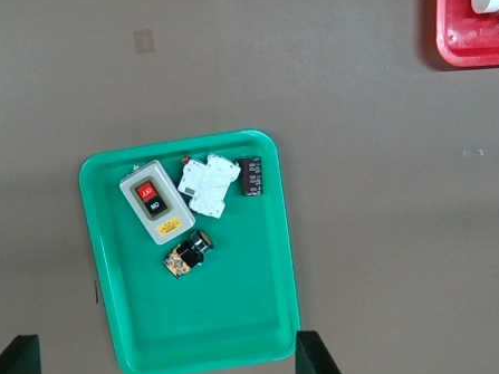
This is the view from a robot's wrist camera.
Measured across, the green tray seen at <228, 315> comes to 27 cm.
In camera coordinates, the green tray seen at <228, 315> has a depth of 63 cm.
